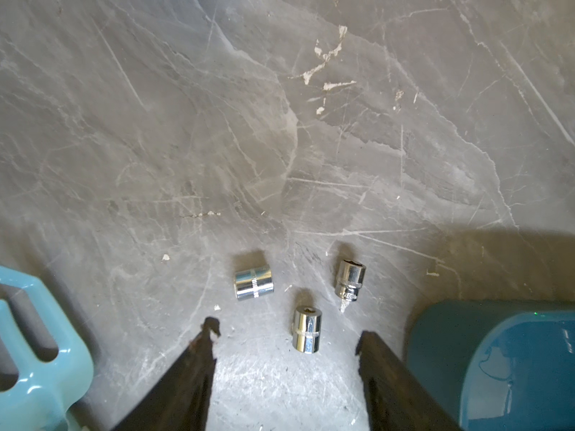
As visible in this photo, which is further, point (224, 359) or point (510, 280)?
point (510, 280)

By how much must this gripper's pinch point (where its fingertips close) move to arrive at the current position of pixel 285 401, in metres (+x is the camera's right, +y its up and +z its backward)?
(0.000, -0.082, -0.088)

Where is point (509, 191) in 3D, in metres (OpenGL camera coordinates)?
(0.209, 0.021, -0.230)

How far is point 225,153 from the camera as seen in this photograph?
17.8 centimetres

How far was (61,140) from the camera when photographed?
15.6 cm

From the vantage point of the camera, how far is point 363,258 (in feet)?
0.653

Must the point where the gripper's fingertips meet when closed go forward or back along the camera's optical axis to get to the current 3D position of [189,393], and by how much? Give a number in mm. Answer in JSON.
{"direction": "back", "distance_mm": 23}

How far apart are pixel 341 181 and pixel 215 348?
152mm

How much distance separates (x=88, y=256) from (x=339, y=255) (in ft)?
0.585

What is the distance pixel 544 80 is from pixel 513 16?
2.67 inches

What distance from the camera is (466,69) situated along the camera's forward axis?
224mm

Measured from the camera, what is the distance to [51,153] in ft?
0.506

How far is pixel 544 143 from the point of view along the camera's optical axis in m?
0.241

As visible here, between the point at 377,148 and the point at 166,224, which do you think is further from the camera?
the point at 377,148

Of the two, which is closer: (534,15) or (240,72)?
(240,72)

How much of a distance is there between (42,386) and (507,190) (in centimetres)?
38.6

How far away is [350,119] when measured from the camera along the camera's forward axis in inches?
7.82

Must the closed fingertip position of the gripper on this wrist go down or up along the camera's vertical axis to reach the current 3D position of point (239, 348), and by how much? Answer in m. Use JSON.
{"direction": "down", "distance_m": 0.043}

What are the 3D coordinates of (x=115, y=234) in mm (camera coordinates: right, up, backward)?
(-117, -12, -162)

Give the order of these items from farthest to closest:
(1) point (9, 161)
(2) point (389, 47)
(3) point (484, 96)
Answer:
(3) point (484, 96) > (2) point (389, 47) > (1) point (9, 161)

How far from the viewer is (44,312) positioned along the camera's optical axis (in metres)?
0.147

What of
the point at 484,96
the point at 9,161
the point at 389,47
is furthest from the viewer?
the point at 484,96

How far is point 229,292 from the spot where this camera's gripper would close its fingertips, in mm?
91

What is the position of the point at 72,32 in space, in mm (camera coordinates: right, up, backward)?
(-146, 116, -157)

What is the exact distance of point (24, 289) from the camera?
5.72 inches

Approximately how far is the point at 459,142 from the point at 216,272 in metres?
0.235

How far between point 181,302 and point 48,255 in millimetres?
88
